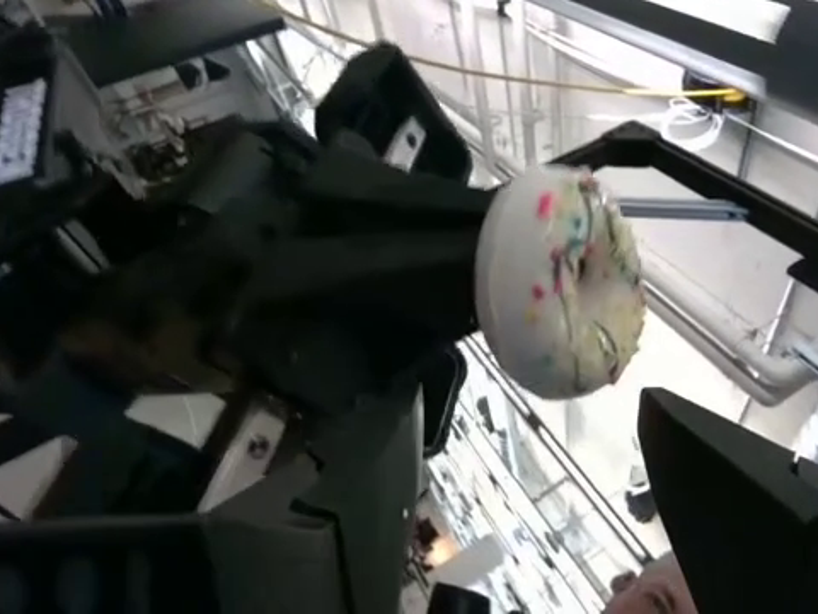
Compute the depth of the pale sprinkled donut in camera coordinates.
11.3 cm
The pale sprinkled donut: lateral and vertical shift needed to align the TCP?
right: 0.5 cm / up: 1.8 cm
